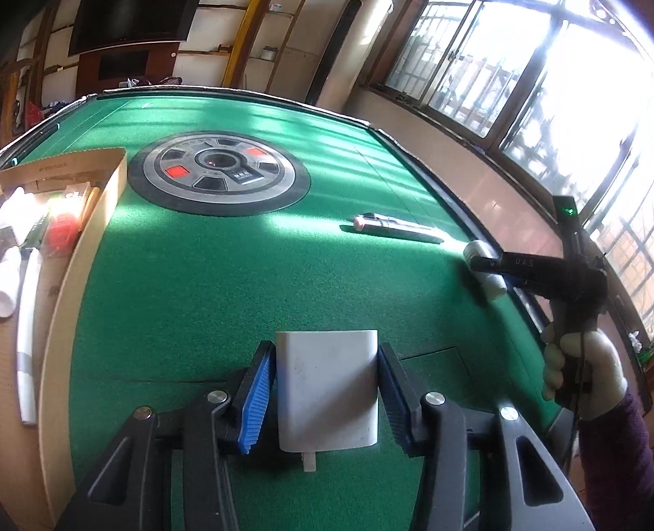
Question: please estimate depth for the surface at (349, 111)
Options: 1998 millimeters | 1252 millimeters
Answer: 1998 millimeters

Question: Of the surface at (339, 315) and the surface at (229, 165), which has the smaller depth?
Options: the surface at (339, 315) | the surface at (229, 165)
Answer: the surface at (339, 315)

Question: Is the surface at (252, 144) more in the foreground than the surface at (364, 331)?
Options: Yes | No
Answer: No

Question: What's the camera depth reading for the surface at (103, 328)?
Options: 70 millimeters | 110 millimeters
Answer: 110 millimeters

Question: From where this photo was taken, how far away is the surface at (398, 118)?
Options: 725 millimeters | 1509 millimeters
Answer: 1509 millimeters

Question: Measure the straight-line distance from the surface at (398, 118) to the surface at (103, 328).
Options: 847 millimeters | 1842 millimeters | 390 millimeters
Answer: 1842 millimeters

